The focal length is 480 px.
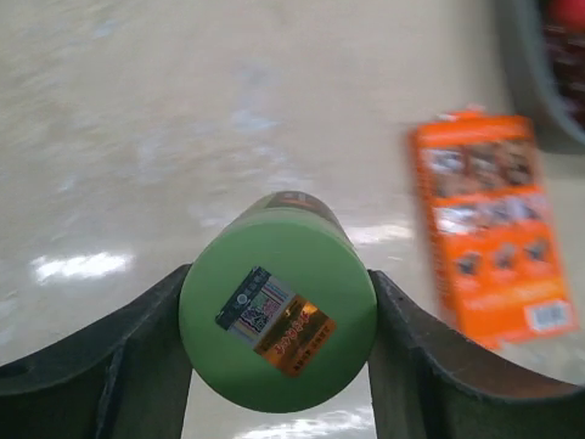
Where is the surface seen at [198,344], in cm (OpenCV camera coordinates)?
(-2.3, 3.1, 11.9)

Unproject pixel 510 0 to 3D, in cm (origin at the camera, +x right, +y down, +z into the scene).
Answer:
(18.0, -18.1, 37.4)

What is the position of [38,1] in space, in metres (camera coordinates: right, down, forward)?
(-0.182, -0.156, 0.336)

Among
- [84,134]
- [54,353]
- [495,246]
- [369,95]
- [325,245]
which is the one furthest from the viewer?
[369,95]

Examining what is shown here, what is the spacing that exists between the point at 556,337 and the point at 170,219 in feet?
1.052

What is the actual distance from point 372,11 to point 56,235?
30.1 centimetres

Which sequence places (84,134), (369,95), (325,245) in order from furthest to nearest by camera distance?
(369,95), (84,134), (325,245)

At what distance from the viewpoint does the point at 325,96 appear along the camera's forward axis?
1.220 feet

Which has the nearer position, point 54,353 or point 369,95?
point 54,353

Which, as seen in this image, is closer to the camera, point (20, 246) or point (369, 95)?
point (20, 246)

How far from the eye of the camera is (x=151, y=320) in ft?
0.326

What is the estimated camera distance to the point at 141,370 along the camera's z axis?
93 millimetres

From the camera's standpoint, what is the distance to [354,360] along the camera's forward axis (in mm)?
119

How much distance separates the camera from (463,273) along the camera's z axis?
13.68 inches

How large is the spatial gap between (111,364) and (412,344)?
52 mm

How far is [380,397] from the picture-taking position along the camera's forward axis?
114mm

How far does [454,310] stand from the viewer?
1.146 feet

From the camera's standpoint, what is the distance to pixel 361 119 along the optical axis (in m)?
0.375

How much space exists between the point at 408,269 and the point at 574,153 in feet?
0.594

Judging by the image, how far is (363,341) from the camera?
11.8 cm

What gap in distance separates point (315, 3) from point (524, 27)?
0.546 ft

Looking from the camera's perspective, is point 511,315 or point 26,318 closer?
point 26,318

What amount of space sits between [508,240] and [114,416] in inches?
13.44
